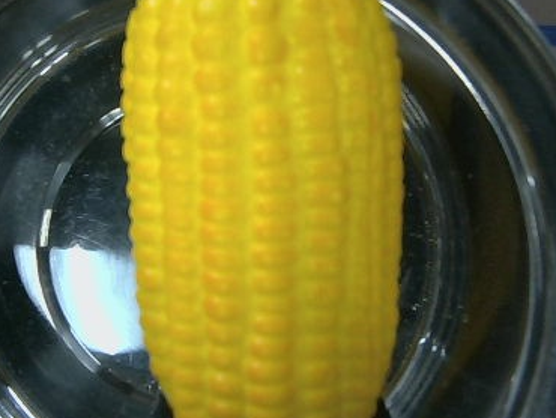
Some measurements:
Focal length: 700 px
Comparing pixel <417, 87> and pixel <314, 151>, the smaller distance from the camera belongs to pixel <314, 151>.
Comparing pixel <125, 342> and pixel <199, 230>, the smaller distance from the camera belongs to pixel <199, 230>.
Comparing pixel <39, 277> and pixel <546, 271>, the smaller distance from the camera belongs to pixel <546, 271>.
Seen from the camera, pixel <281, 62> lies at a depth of 11.9 cm.
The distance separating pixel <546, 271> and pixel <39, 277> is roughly 19.0 cm.
